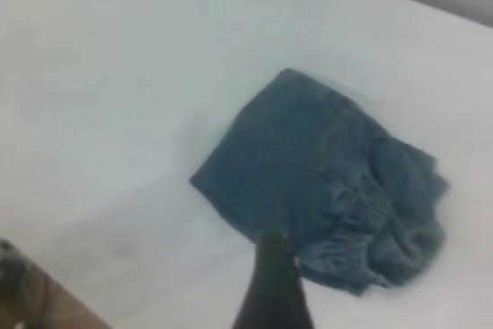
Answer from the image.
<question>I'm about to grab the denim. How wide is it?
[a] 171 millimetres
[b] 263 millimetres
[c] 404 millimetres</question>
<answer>[a] 171 millimetres</answer>
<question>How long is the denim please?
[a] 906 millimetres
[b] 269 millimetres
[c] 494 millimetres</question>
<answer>[b] 269 millimetres</answer>
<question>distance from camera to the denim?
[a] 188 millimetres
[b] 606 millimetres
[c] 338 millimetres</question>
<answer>[b] 606 millimetres</answer>
